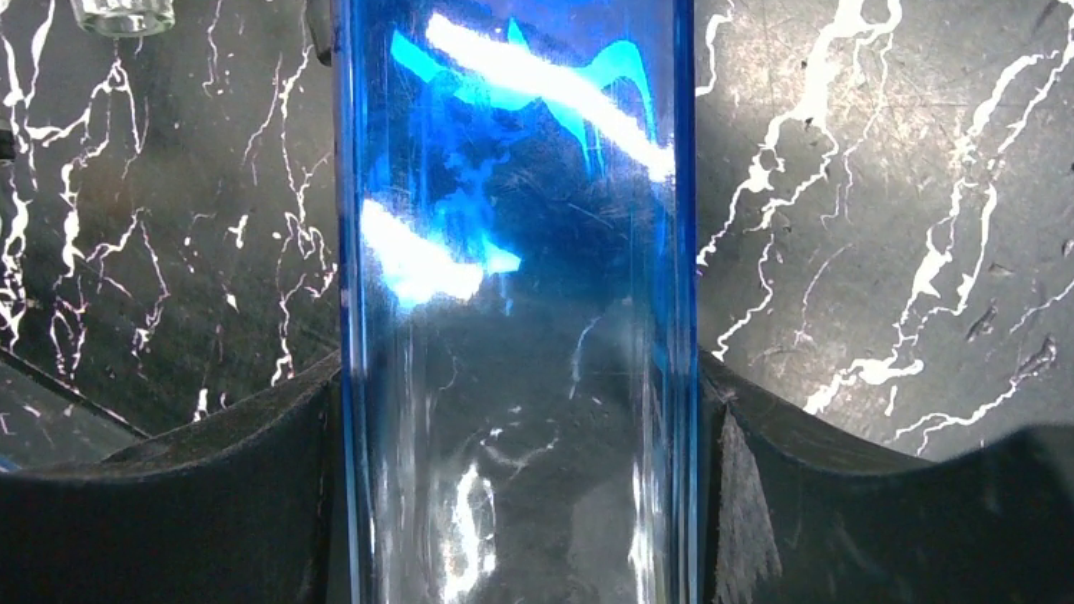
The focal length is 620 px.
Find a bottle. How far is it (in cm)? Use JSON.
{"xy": [515, 58], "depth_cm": 9.9}
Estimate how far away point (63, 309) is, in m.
0.32
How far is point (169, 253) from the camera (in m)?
0.29
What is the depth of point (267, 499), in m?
0.08
